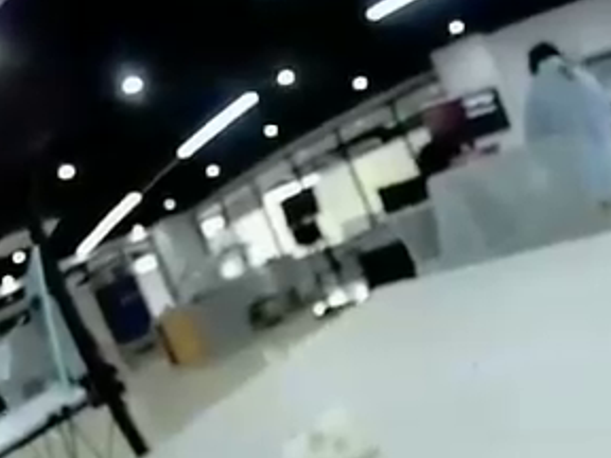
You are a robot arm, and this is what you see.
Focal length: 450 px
The surface at 200,242 further away than the surface at 444,293? Write 1 for yes and 0 for no.
1
Which object has the greater depth, the surface at 283,138 or the surface at 283,439? Answer in a sentence.
In this photo, of the surface at 283,138 and the surface at 283,439, the more distant one is the surface at 283,138.
Quick one: how much further out is the surface at 162,187 than the surface at 463,329 (meters)? Roughly is fine. Answer in a sentence.
With the surface at 463,329 set to zero depth, the surface at 162,187 sits at 4.62 m.
How far does the surface at 435,348 lie from the point of view of this shot (meters)? Roughly is fine. Answer in a sentence.
From where the picture was taken, the surface at 435,348 is about 0.63 m away.
